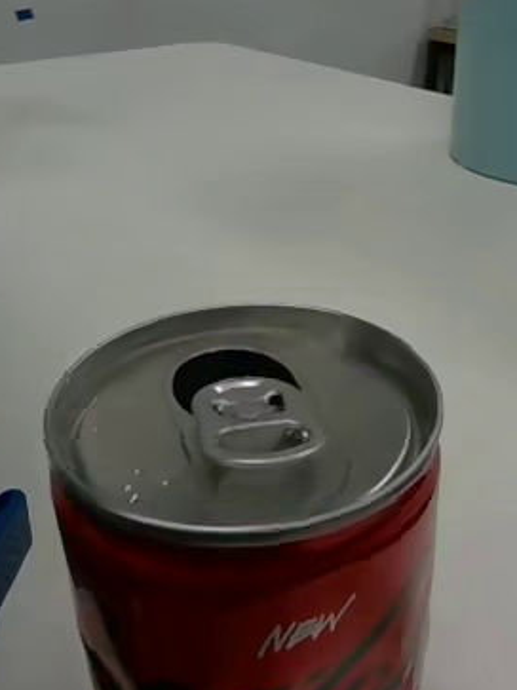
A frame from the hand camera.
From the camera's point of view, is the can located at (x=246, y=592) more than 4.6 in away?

no

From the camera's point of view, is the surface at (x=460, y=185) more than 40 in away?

no

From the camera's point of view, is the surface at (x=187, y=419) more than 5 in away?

no

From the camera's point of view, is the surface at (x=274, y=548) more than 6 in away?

no

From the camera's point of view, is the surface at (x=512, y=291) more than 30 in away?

no

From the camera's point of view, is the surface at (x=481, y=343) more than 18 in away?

no

